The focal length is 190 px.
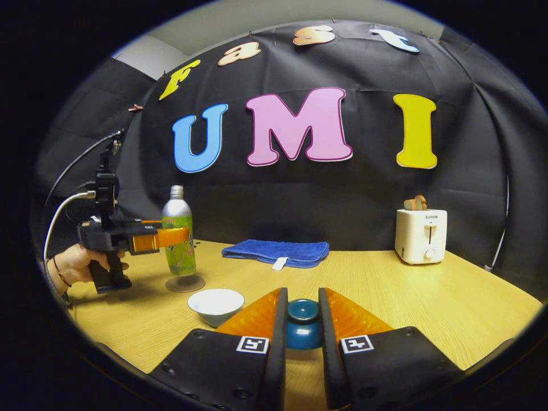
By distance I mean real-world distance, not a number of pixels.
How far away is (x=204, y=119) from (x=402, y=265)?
101.4 cm

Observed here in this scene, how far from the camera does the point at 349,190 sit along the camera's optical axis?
56.8 cm

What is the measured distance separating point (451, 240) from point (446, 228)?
0.838ft

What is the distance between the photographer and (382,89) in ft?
1.44

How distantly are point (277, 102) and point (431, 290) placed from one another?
80.6 cm

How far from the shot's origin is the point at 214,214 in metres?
0.80

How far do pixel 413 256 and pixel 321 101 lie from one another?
63.4 centimetres

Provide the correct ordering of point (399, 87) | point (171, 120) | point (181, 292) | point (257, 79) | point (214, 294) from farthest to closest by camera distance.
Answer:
point (171, 120) > point (257, 79) > point (399, 87) > point (181, 292) > point (214, 294)

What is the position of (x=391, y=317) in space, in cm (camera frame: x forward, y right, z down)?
(18.1, 16.6, 19.2)

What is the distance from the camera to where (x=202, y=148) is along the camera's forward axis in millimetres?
768

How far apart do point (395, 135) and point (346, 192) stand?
0.940ft

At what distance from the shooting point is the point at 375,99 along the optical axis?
46.0cm

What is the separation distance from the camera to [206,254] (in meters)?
0.67

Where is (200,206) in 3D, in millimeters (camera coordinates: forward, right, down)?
(824, -351, 6)

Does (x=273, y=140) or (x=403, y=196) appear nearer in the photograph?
(x=403, y=196)

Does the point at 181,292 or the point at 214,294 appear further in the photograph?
the point at 181,292

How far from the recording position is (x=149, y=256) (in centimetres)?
58.1

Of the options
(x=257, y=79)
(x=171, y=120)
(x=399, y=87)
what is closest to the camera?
(x=399, y=87)

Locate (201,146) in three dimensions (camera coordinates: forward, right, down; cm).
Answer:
(77.1, -34.8, -30.6)

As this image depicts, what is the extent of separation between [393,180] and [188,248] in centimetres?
61.5

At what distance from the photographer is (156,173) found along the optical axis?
3.009 feet

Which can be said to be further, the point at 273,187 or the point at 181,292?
the point at 273,187

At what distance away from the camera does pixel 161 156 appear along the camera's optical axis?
0.88 meters
